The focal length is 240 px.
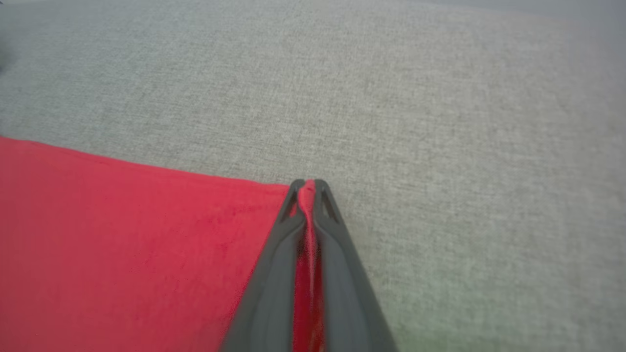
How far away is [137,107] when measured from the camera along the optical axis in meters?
0.130

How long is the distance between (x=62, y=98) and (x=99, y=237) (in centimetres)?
10.8

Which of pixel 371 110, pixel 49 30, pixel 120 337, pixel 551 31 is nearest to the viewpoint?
pixel 120 337

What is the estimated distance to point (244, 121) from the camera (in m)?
0.120

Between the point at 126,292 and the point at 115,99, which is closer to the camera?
the point at 126,292

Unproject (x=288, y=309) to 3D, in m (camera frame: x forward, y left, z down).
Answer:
(0.057, 0.005, 0.033)

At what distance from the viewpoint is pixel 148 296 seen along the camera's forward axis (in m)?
0.085

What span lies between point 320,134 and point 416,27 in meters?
0.101

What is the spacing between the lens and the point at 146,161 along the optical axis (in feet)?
0.374

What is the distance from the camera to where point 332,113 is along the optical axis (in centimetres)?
11.8

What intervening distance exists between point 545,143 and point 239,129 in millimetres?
142

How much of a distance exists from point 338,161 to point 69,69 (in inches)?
7.59

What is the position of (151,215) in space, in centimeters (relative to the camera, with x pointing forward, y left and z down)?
(9.9, 6.7, 1.8)

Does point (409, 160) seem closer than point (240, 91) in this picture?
Yes

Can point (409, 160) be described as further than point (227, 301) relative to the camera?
Yes

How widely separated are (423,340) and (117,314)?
0.108 metres

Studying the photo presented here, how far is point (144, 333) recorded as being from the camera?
0.080 metres

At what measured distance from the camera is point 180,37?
0.156 meters

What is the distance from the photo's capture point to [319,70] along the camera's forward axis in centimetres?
13.2

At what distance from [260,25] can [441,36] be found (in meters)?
0.115

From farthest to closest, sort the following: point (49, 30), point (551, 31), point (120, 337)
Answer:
1. point (49, 30)
2. point (551, 31)
3. point (120, 337)

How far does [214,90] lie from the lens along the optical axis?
131 mm

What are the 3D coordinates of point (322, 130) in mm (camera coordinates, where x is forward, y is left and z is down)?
(114, -6, -21)
